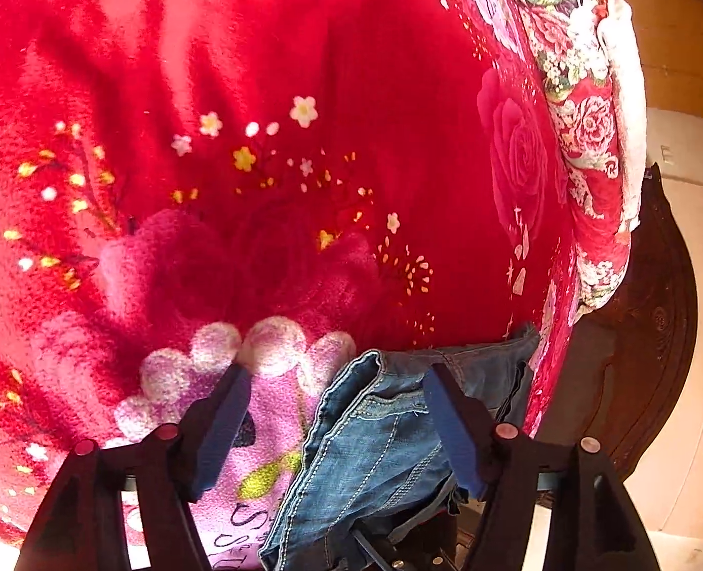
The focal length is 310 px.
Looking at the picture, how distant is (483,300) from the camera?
0.27m

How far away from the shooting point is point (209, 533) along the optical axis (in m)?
0.10

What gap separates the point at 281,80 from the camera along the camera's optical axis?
3.99 inches

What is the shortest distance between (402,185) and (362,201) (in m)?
0.03

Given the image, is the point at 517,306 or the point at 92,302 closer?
the point at 92,302

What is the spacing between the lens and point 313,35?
0.10 metres

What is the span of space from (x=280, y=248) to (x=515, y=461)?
105 millimetres

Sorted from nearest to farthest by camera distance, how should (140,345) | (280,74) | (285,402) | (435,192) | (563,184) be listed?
(140,345) → (280,74) → (285,402) → (435,192) → (563,184)

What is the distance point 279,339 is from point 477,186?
19.5 cm

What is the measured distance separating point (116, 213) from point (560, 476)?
0.481 feet

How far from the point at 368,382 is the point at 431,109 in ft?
0.54

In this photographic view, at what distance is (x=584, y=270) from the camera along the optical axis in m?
0.85

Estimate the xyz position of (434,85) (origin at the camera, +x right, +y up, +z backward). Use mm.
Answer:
(55, 129, -168)

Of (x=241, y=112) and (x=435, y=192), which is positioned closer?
(x=241, y=112)

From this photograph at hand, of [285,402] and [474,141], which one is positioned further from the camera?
[474,141]

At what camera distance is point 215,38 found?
0.08 meters

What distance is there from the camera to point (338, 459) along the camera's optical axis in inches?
5.27

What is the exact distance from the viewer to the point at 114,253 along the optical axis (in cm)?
7.1

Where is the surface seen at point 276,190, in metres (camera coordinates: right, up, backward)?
(-0.028, 0.036, -0.111)

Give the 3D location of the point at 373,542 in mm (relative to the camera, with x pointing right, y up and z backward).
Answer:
(18, -181, -164)

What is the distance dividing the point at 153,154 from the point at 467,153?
0.21 m

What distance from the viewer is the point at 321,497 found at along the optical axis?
0.14 metres

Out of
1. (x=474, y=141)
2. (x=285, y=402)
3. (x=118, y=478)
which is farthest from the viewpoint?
(x=474, y=141)
